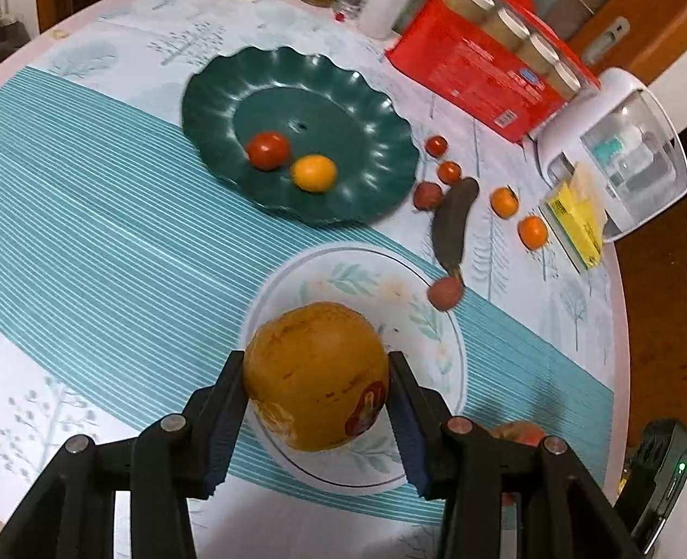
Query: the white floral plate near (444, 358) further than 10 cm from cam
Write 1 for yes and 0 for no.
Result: 1
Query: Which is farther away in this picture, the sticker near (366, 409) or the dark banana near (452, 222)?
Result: dark banana
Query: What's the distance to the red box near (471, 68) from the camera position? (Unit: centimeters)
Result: 40.3
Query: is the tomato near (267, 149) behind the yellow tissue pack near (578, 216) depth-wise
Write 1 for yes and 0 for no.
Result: 0
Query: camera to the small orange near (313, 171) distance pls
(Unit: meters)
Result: 0.259
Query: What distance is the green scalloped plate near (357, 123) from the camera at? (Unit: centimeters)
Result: 34.4
